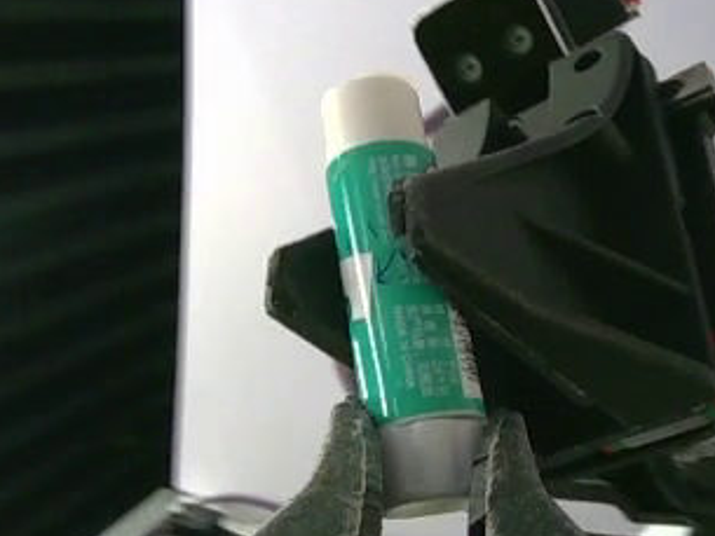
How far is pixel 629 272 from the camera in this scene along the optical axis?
179mm

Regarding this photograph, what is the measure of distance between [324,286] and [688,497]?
0.639ft

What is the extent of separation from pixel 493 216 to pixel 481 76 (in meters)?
0.13

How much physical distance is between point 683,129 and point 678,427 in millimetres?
79

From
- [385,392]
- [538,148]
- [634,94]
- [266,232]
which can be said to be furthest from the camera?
[266,232]

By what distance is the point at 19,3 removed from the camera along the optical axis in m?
2.71

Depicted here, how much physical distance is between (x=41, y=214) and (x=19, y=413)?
666 mm

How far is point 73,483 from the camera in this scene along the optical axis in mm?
3347

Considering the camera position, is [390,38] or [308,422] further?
[308,422]

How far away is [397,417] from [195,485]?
36.78 inches

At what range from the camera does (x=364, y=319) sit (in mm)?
144

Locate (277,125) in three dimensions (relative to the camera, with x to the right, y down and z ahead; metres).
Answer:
(-0.069, -0.128, 0.850)

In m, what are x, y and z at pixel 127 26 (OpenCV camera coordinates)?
(-0.688, -0.732, 2.949)

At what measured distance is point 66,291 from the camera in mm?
3114

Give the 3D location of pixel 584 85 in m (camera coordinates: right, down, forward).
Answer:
(0.053, -0.043, 0.212)

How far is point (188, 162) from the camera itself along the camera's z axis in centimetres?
90.8

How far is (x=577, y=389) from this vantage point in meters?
0.17

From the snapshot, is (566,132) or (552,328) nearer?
(552,328)

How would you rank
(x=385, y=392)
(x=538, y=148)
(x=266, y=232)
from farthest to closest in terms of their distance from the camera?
1. (x=266, y=232)
2. (x=538, y=148)
3. (x=385, y=392)

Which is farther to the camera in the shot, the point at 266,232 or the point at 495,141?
the point at 266,232

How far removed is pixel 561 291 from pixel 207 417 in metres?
0.86

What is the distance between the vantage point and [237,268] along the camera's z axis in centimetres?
91.7

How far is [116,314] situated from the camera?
327.2 centimetres
